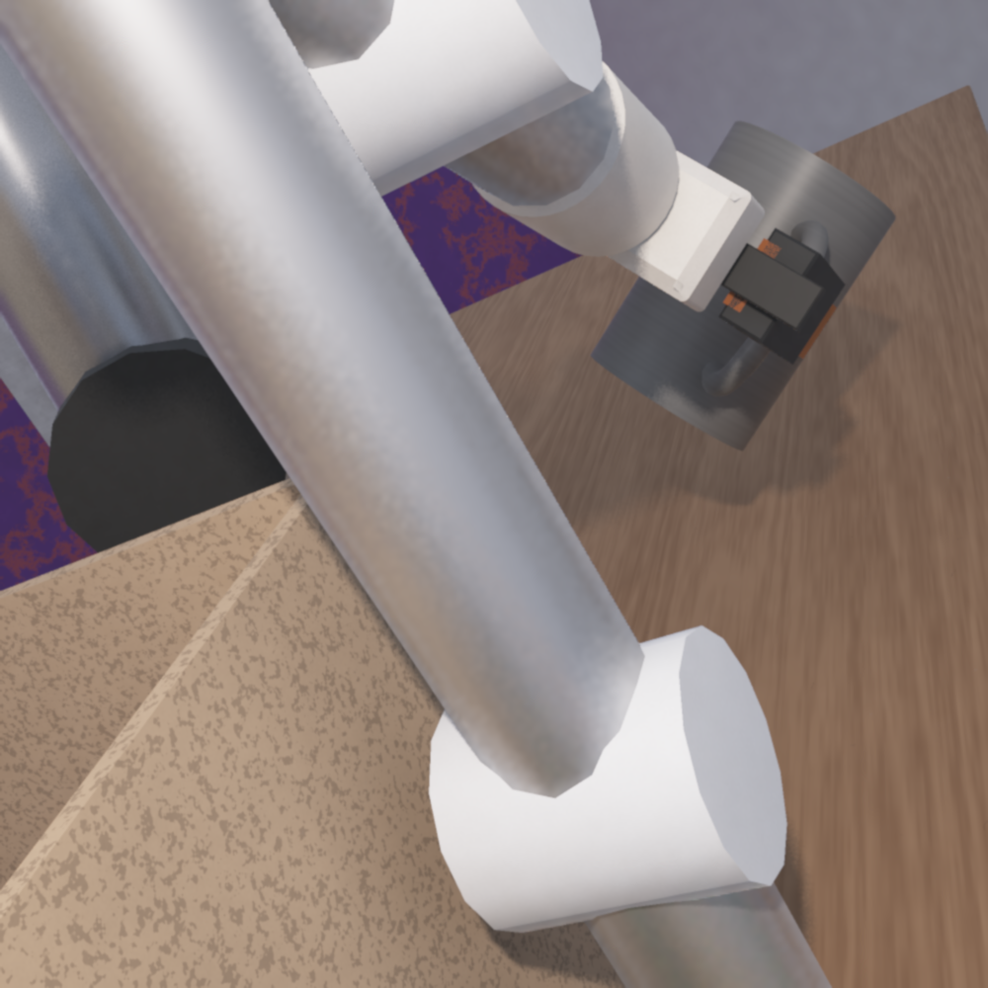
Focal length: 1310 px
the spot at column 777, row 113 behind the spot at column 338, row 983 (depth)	351.9 cm
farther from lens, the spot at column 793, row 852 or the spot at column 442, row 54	the spot at column 793, row 852
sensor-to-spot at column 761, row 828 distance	27.5 cm
